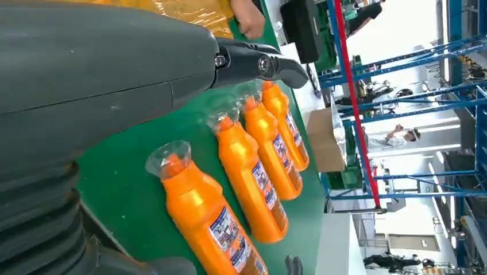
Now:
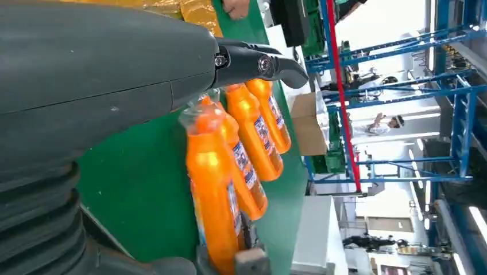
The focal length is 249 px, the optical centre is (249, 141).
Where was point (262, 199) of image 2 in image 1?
[283, 220]
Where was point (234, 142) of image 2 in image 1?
[253, 162]
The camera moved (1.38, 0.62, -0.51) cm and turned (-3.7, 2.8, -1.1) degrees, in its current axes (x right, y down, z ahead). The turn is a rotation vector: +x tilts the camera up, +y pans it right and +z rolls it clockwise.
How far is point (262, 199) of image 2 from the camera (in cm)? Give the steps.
Match in image 1: (283, 220)
Lens distortion: small
With the camera's turn undone = (283, 220) rotated by (3.7, -2.8, 1.1) degrees = (269, 203)
Shift in x = 269 - 262 = 7 px, too small to triangulate
Estimated depth: about 51.2 cm
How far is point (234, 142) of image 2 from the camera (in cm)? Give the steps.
Match in image 1: (253, 162)
Lens distortion: small
With the camera's turn undone = (253, 162) rotated by (3.7, -2.8, 1.1) degrees = (241, 146)
Shift in x = 241 - 234 = 7 px, too small to triangulate
Estimated depth: about 44.3 cm
